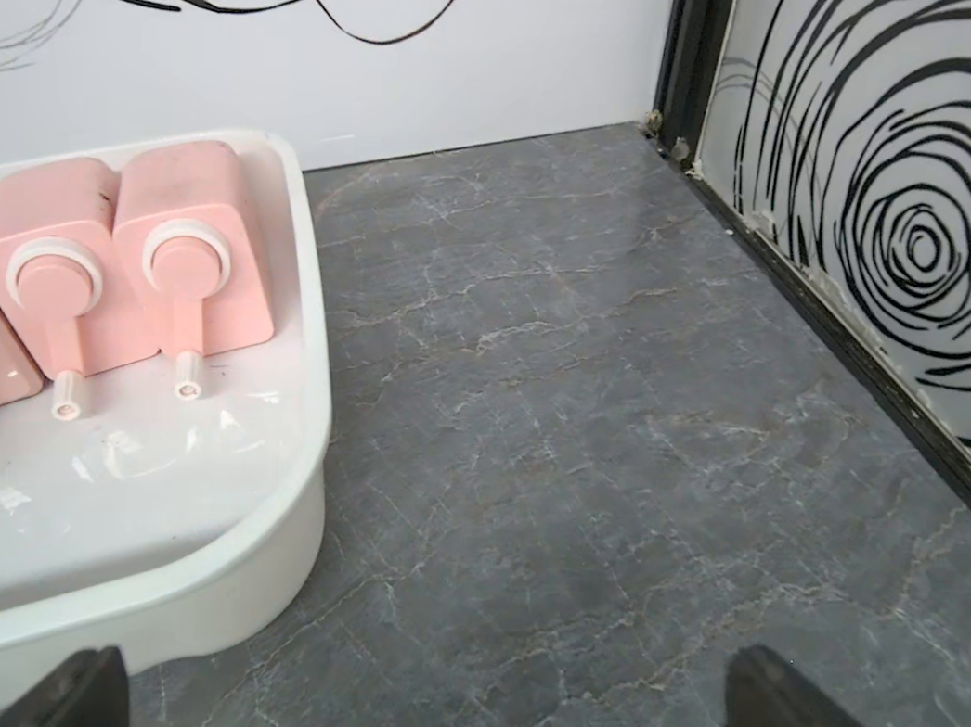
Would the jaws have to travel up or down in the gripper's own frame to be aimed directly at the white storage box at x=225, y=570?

Down

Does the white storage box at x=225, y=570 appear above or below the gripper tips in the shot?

Above

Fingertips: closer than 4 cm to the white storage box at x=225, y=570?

No

